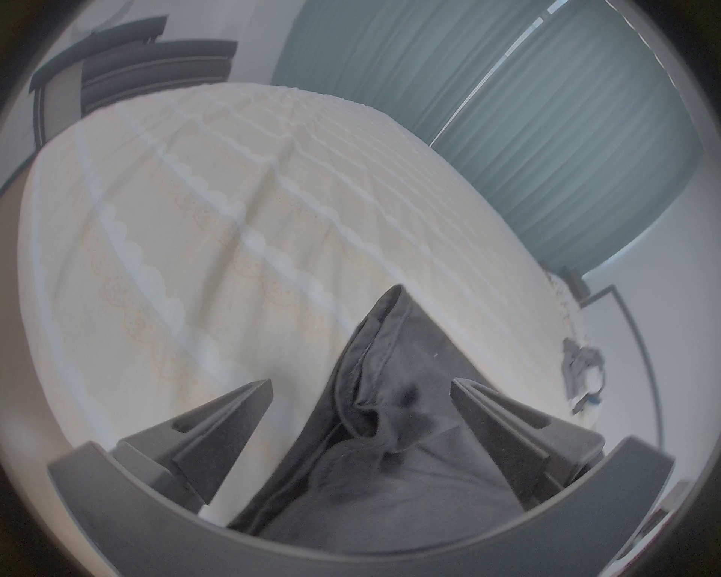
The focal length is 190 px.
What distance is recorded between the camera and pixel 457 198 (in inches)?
19.87

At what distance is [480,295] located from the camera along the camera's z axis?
26.9 cm

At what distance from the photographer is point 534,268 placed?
28.99 inches

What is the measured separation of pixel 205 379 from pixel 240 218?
0.114 m

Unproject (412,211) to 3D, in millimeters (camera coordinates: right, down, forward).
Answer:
(80, -118, 282)

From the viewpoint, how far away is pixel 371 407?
0.107m

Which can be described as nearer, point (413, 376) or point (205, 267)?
point (205, 267)

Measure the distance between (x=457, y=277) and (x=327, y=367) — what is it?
218mm

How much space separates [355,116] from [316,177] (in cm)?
50.1

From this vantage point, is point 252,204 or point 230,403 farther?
point 252,204

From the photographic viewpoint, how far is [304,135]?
0.251m

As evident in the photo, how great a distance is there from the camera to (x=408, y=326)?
159 mm

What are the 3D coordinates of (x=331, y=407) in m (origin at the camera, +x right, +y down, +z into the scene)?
(-0.017, 0.069, 0.102)

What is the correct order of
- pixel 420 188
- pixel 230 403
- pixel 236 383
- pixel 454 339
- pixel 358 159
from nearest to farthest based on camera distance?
pixel 230 403 < pixel 236 383 < pixel 454 339 < pixel 358 159 < pixel 420 188

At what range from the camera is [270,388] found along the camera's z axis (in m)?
0.089

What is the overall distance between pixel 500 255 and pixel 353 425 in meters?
0.538

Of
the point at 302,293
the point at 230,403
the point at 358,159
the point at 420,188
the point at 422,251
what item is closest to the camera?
the point at 230,403

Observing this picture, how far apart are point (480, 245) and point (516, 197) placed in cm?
134.9

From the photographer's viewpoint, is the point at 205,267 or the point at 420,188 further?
the point at 420,188

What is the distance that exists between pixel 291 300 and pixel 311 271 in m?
0.029

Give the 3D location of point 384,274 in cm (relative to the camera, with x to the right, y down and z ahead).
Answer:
(2.3, -1.4, 18.4)

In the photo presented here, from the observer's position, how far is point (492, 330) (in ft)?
0.787

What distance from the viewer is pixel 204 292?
3.81 inches
